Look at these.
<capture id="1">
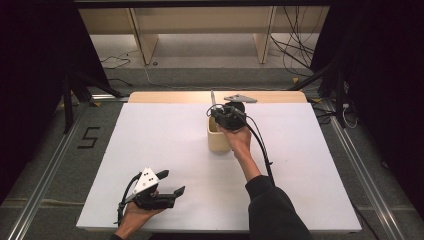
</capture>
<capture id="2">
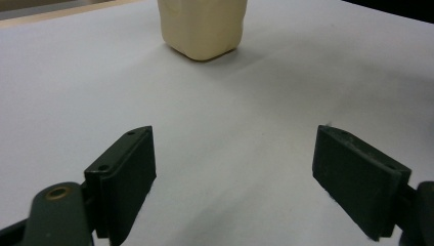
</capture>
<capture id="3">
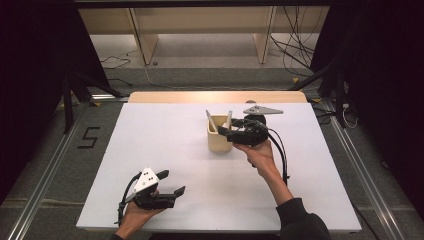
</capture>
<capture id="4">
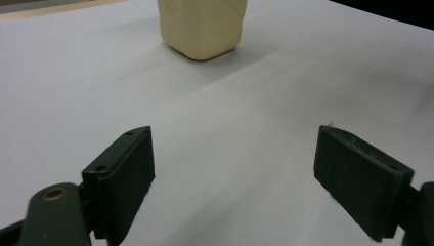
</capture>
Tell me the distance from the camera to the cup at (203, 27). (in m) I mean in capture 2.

about 0.229 m

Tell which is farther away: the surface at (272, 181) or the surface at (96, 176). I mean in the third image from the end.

the surface at (272, 181)

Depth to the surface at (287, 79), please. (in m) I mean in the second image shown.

about 0.256 m

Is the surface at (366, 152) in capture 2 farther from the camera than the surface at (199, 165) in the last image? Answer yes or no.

no

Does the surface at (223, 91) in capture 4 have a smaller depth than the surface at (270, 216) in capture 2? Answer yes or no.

no

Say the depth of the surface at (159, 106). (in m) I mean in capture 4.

about 0.208 m

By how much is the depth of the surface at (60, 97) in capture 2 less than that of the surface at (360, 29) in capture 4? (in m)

0.188 m

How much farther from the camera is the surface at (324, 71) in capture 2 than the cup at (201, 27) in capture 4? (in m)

0.044 m

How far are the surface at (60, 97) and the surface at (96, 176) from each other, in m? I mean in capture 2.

about 0.189 m

